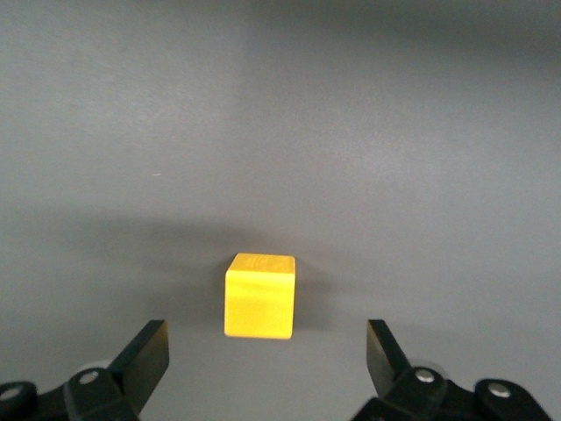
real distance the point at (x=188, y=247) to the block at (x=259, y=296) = 8.6 centimetres.
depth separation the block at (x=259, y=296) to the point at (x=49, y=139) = 3.9 centimetres.
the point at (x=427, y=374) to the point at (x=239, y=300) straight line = 15.7 centimetres.
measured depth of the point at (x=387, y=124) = 27.7 centimetres.
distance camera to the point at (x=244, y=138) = 27.8 centimetres.
